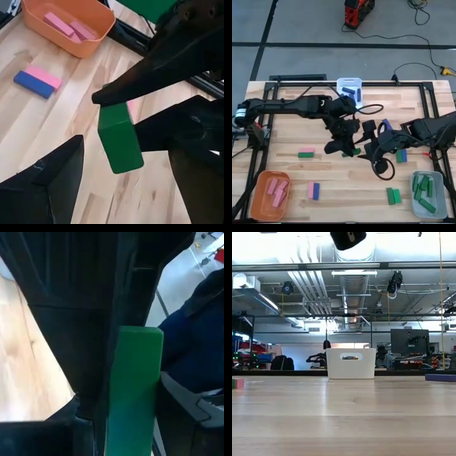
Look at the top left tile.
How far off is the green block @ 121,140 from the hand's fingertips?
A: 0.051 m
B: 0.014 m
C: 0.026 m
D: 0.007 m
C
